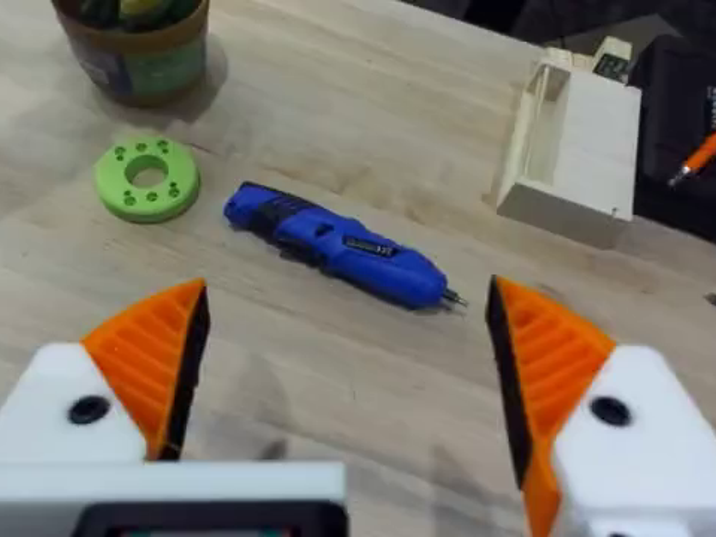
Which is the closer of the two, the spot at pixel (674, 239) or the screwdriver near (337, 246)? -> the screwdriver near (337, 246)
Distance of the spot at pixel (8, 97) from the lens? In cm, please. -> The depth is 52.4 cm.
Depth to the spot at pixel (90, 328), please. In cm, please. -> I'd say 43.6 cm.
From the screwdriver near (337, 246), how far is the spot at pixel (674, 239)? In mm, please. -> It's about 361 mm.
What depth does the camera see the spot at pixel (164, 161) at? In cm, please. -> 49.7 cm from the camera.
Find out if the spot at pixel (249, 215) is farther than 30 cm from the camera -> Yes
